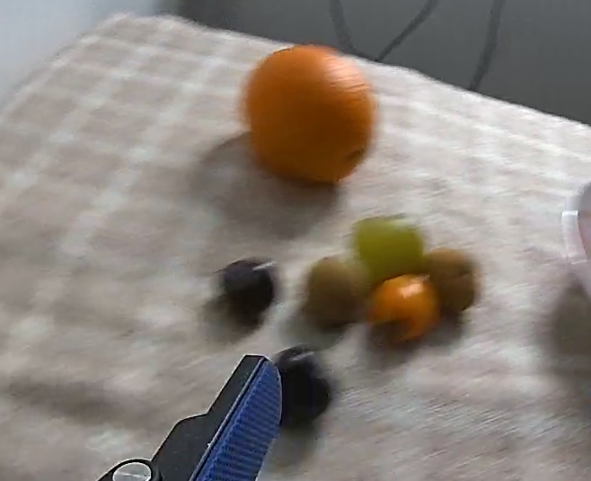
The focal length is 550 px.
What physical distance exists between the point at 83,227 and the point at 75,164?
0.157 feet

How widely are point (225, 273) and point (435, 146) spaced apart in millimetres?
174

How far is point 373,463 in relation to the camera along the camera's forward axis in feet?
0.561

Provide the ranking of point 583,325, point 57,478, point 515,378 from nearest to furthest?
point 57,478 < point 515,378 < point 583,325

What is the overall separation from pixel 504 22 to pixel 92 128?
0.513 metres

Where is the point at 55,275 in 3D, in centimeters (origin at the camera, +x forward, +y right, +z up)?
(21.2, -10.0, -1.5)

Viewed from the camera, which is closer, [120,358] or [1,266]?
[120,358]

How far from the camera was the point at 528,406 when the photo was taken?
0.192 metres

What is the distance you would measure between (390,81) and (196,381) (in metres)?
0.272

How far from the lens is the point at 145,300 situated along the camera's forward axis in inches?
8.27

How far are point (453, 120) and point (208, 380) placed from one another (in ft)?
0.819

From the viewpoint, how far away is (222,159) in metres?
0.285

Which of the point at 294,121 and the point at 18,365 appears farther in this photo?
the point at 294,121

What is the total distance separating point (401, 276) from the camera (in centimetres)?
22.4

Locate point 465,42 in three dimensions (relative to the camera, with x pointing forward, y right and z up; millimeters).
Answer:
(620, 200, 243)

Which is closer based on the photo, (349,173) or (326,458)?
(326,458)

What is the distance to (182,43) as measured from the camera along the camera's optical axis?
37.6cm

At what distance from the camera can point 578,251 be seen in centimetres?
21.7

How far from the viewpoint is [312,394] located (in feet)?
0.582

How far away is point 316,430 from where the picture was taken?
0.590 ft

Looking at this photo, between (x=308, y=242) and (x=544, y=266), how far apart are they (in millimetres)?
120

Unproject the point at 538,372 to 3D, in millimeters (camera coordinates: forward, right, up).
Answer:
(205, 97, -55)

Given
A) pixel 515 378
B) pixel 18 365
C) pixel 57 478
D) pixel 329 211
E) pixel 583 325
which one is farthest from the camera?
pixel 329 211
